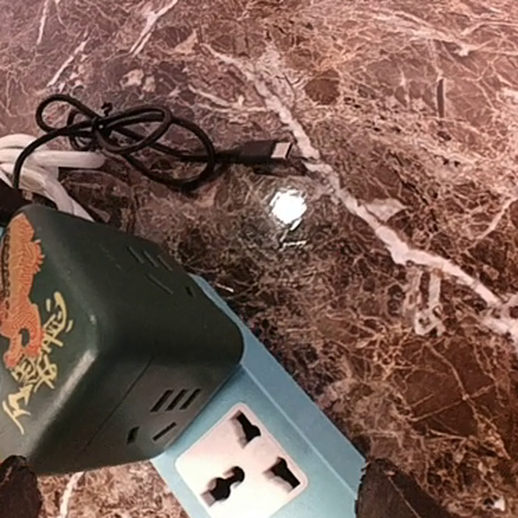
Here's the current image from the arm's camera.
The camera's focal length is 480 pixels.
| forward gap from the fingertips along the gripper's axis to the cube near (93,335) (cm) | 1.5 |
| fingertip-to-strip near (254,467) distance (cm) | 4.3 |
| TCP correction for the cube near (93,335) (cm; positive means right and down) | (-2.2, -3.0) |
